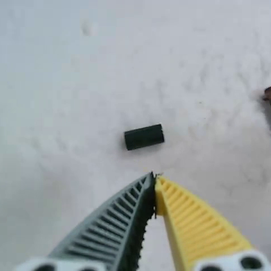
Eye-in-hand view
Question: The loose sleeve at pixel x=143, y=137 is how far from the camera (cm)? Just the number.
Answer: 25.2

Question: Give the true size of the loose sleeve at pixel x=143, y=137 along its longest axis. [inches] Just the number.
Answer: 1.6

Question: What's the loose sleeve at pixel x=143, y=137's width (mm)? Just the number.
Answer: 20

